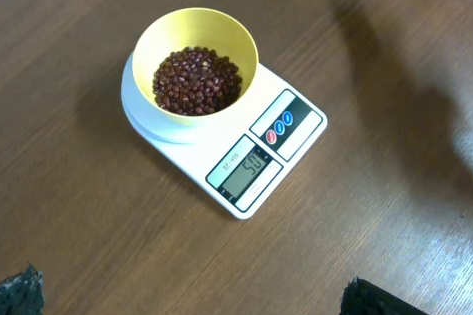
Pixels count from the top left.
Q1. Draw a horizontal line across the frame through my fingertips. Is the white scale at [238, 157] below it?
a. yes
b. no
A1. b

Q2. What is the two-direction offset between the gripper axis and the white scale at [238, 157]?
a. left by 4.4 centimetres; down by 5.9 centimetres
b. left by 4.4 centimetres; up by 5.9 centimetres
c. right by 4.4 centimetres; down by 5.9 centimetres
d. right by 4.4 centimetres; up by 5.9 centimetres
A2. c

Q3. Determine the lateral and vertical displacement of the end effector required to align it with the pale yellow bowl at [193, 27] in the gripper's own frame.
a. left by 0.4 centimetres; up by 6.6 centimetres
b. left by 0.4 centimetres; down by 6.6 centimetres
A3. a

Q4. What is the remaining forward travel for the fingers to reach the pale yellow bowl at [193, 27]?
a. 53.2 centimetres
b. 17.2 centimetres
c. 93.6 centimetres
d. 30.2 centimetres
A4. d

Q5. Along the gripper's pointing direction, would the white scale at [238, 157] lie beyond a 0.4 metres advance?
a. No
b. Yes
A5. a

